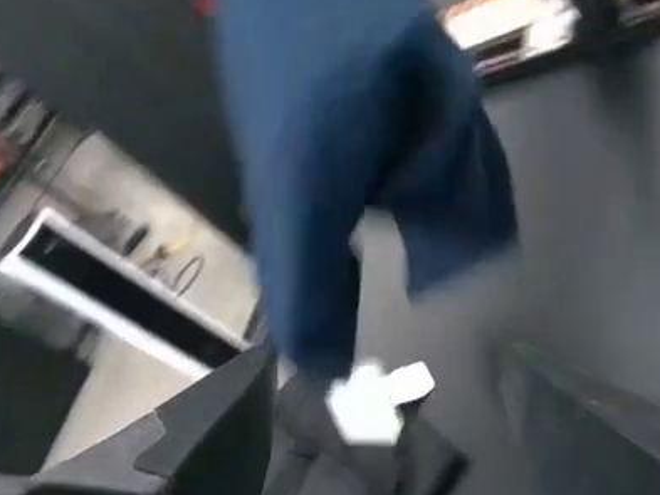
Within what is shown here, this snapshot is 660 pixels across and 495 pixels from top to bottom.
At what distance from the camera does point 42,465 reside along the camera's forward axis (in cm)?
250.6

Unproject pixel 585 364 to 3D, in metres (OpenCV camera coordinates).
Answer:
(0.204, 0.094, 0.425)

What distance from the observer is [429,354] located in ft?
1.704

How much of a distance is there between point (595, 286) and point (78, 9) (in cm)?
162.9

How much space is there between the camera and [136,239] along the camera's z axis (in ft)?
10.830

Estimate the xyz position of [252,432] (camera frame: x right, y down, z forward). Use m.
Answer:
(-0.012, 0.029, 0.086)

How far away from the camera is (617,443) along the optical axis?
0.221 feet

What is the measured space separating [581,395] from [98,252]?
1.494 meters

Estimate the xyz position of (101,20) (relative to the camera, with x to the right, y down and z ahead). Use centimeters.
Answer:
(-66.7, -66.2, 162.5)

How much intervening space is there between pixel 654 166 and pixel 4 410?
8.898 feet

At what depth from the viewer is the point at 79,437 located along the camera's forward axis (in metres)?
2.448

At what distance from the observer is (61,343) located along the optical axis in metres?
2.742

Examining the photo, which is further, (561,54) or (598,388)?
(561,54)

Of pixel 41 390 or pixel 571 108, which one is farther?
pixel 41 390

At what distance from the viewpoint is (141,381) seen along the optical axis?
2.399 meters

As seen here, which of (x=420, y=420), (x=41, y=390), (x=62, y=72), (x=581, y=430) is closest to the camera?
(x=581, y=430)

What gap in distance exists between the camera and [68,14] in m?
1.565

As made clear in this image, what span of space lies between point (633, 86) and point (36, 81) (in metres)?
1.516

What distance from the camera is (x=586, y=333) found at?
43.9cm

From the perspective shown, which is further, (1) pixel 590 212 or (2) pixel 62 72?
(2) pixel 62 72

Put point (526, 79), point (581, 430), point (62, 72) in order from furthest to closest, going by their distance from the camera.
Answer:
point (62, 72) → point (526, 79) → point (581, 430)

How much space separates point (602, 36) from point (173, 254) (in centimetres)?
259.2

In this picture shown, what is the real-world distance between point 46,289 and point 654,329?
4.405 feet
